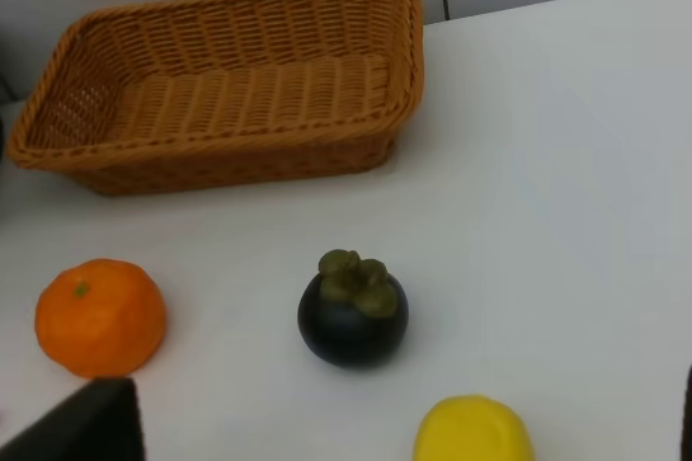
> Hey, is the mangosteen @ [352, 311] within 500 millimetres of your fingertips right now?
yes
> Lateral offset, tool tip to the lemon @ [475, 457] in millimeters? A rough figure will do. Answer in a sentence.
The left/right gap between the gripper fingers and the lemon @ [475, 457] measures 39 millimetres to the right.
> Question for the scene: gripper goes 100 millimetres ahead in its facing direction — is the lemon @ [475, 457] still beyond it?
yes
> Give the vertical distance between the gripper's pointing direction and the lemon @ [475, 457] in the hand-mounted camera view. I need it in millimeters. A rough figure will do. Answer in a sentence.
According to the wrist camera, the lemon @ [475, 457] sits relative to the claw's center line at 152 millimetres down.
